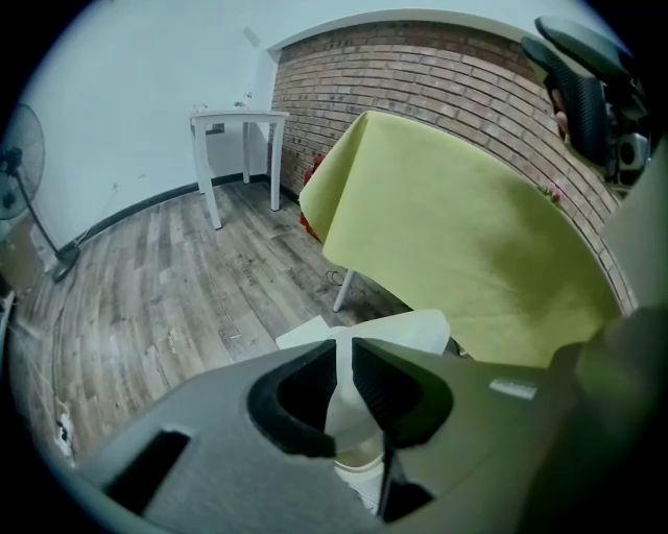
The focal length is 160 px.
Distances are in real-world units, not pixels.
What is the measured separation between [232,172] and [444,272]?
82.82 inches

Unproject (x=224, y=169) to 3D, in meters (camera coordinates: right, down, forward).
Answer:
(-1.235, -1.039, 1.358)

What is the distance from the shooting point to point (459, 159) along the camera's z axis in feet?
0.492

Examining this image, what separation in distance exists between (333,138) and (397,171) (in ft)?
3.238

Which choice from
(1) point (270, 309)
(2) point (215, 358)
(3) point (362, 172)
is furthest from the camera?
(1) point (270, 309)

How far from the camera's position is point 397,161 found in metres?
0.204

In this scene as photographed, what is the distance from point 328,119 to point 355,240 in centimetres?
108.8

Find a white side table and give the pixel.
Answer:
(237,117)

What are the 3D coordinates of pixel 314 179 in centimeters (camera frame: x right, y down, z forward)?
(-4.6, -16.9, 29.3)

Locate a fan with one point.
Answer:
(19, 156)

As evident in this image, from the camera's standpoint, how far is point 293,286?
2.710 feet

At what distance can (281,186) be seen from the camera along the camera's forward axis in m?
1.520

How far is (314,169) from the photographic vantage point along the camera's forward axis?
877 millimetres

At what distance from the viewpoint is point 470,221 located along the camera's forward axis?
17.3cm

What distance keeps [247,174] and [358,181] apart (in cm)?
183.2

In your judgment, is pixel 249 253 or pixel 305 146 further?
pixel 305 146

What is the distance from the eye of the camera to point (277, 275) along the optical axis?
0.846 meters

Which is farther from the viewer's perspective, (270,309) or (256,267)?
(256,267)

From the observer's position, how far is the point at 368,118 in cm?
20.0
